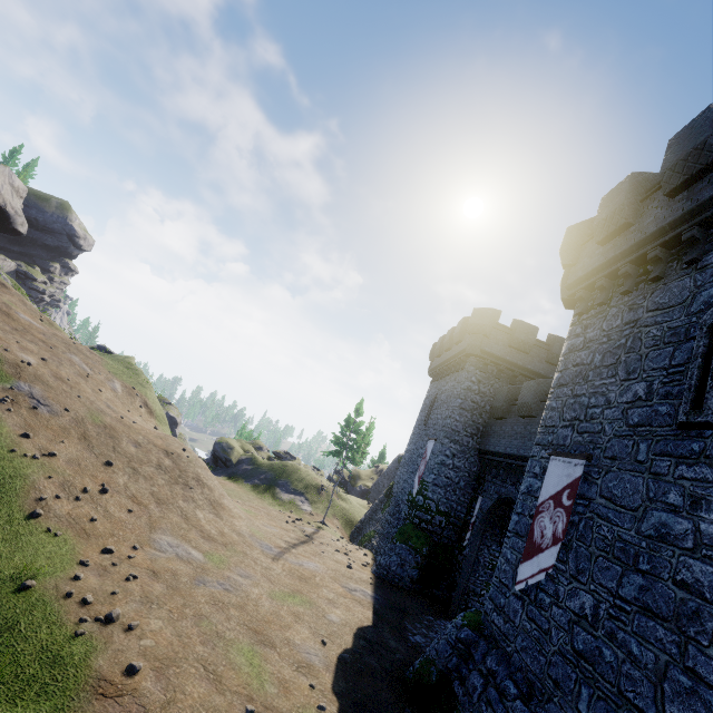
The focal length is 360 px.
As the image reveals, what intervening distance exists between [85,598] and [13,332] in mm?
19454

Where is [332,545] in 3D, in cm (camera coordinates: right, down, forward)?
(-150, 1184, 2236)

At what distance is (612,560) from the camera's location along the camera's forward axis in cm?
743

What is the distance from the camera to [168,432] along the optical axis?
86.0 feet

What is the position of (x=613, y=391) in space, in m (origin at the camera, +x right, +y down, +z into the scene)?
(6.79, 0.93, 9.43)

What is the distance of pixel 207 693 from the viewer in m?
7.75

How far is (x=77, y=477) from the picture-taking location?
1329 centimetres

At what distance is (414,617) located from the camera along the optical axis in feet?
52.8

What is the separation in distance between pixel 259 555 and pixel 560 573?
1224 cm

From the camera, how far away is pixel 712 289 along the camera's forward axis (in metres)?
7.78

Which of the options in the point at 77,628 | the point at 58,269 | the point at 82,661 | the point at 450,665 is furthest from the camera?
the point at 58,269

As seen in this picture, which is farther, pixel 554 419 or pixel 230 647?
pixel 554 419

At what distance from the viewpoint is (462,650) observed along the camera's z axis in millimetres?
10344

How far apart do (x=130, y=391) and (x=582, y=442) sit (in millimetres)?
26572

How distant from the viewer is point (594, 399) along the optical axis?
1003cm

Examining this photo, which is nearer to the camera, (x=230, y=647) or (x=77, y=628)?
(x=77, y=628)

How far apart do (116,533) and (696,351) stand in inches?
675

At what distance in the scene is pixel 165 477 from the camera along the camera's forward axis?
16.9 metres

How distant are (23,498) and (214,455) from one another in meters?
26.1

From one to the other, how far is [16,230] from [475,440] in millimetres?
79811

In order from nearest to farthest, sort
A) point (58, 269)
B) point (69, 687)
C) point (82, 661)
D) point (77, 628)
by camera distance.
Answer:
point (69, 687)
point (82, 661)
point (77, 628)
point (58, 269)

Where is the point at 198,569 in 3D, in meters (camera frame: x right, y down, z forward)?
(-5.51, 7.45, 12.45)

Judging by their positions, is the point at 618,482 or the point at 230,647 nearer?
the point at 618,482
